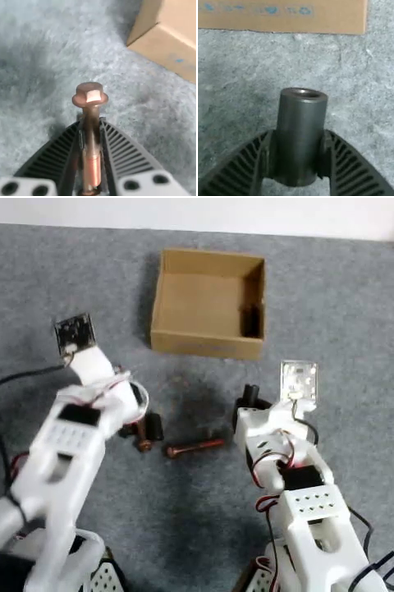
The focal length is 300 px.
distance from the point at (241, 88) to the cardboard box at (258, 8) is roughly 55 mm
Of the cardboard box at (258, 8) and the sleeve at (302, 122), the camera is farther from the cardboard box.
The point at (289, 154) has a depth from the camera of 121 mm.
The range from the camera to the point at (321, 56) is 204 mm.
